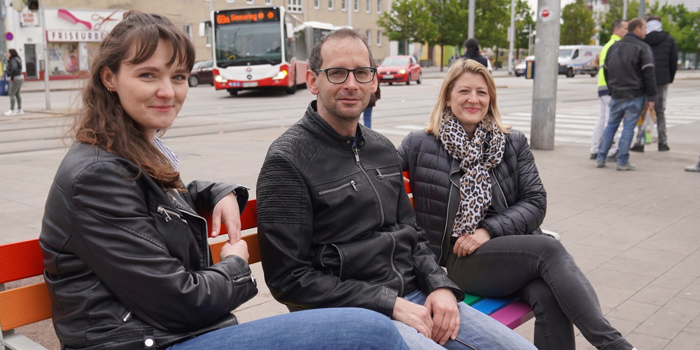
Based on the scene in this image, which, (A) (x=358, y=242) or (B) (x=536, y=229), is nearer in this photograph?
(A) (x=358, y=242)

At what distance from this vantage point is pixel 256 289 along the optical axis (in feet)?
7.06

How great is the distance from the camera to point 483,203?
3.33 meters

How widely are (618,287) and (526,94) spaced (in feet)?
79.2

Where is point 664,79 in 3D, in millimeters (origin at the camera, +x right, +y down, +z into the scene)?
(5171, -1566, 10797)

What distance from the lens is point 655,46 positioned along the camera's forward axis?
10789mm

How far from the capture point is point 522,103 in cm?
2262

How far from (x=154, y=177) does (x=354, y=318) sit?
0.75 metres

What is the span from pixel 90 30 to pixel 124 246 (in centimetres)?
4677

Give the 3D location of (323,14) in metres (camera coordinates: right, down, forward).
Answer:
(-2.38, -14.46, 59.09)

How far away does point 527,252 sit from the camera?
10.2 feet

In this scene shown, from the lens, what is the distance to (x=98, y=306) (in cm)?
184

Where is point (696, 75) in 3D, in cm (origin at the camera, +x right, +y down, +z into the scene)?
(2811, -805, 5319)

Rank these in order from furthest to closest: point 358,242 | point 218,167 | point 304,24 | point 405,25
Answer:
point 405,25 > point 304,24 > point 218,167 > point 358,242

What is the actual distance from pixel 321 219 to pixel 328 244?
10 cm

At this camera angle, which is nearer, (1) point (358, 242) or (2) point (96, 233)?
(2) point (96, 233)

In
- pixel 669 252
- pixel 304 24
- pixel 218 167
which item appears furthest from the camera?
pixel 304 24

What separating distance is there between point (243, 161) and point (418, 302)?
7.44m

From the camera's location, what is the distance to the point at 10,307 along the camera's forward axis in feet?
6.84

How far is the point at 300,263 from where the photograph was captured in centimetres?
247

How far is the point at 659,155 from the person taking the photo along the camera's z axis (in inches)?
421

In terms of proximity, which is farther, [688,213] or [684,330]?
[688,213]

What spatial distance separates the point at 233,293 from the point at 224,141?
10.8 metres
